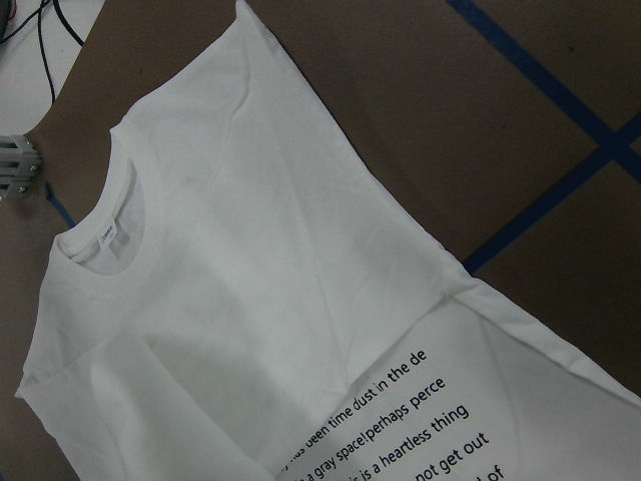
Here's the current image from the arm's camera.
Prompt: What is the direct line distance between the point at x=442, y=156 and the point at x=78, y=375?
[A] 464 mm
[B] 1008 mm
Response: A

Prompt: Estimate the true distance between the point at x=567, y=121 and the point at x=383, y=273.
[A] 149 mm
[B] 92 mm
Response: A

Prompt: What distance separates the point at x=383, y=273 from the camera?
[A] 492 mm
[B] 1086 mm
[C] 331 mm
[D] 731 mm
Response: C

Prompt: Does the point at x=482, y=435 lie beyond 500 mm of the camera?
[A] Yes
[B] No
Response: B

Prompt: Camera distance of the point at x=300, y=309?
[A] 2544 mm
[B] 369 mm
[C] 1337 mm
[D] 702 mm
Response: B

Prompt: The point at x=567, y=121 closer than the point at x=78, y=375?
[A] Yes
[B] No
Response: A

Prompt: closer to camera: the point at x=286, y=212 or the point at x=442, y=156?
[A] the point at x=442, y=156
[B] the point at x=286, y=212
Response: A

